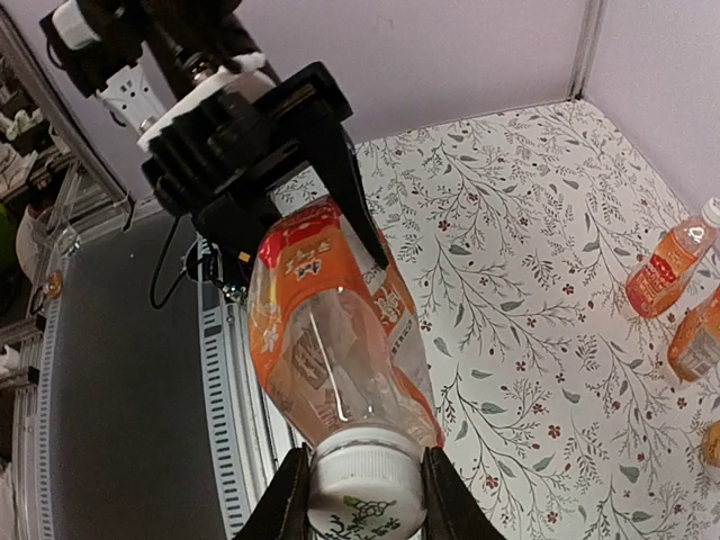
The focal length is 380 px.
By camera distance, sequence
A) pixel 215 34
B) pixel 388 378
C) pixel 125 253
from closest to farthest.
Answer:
pixel 388 378
pixel 215 34
pixel 125 253

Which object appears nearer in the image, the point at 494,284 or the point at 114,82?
the point at 114,82

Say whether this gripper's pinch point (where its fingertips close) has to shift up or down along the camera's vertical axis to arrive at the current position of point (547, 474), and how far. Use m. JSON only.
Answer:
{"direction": "down", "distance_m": 0.186}

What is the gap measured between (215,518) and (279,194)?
0.513 metres

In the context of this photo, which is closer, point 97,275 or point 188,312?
point 188,312

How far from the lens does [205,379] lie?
0.483m

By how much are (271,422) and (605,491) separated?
0.421 metres

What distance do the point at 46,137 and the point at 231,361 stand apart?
106.8 centimetres

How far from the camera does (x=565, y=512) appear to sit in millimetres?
335

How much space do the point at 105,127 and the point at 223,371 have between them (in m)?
0.477

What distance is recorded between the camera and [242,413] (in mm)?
454

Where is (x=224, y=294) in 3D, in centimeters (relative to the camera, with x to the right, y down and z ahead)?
(-20.2, 3.8, 53.8)

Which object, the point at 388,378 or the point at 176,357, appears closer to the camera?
the point at 388,378

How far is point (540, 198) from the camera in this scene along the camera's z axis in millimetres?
570

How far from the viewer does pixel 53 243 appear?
0.659m

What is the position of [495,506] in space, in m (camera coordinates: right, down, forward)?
(0.150, 0.268, 0.356)

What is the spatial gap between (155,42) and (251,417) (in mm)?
420

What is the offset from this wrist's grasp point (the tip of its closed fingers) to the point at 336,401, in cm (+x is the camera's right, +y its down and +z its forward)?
(-0.9, -1.4, 1.3)

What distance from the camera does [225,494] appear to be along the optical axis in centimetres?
39.8

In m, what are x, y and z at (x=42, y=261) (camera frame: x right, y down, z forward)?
(-0.729, -0.015, 0.664)

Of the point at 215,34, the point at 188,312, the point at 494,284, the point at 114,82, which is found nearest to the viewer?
the point at 215,34

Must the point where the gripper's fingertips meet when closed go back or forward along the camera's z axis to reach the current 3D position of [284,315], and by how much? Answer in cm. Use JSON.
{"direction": "forward", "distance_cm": 3.7}

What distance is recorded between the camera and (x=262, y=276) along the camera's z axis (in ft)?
0.501

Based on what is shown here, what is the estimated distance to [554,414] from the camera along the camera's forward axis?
0.400 metres

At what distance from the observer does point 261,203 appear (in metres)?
0.187

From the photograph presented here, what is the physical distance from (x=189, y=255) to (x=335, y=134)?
0.520 meters

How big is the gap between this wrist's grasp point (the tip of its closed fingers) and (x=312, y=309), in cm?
5.4
